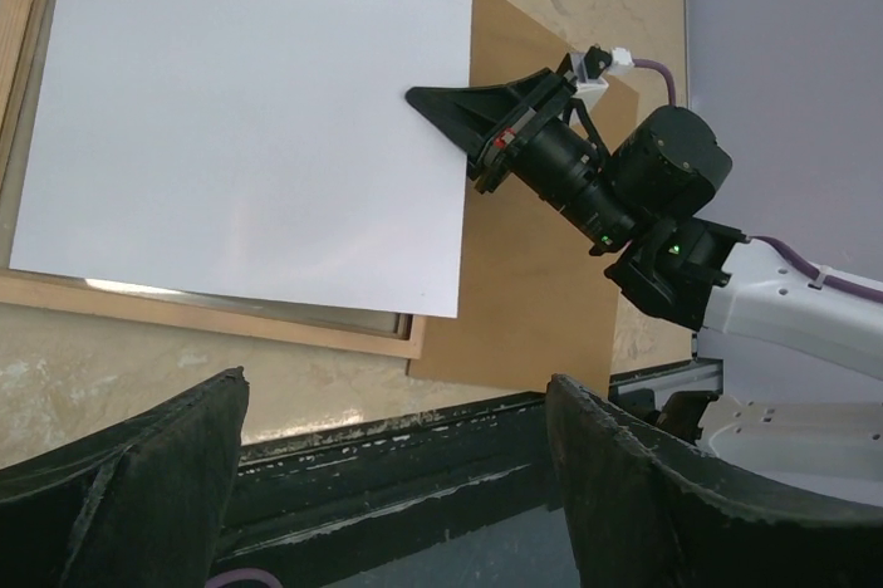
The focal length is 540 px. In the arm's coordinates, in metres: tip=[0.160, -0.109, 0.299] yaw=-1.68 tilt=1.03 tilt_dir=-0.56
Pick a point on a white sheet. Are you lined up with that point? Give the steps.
White sheet: at (243, 174)
Where the gripper would land if it went straight down: (176, 337)
Offset right in the image ~ 0.044 m
Offset up in the image ~ 0.123 m
Image right, in the arm's axes = (cos(yaw), sin(yaw)) = (cos(-1.68), sin(-1.68)) = (-0.109, -0.994)
Image up, in the arm's axes = (-sin(yaw), cos(yaw)) = (0.994, -0.109)
Move = offset right * image right + offset up * image up = 0.044 * (-0.109, -0.994) + 0.123 * (0.994, -0.109) = (0.117, -0.057) m
Target = tip + move = (0.160, -0.109) + (0.117, -0.057) = (0.277, -0.166) m
Distance to move = sqrt(0.117**2 + (-0.057)**2) = 0.130 m
Lined up (within 0.02 m)? 0.130 >= 0.02, so no
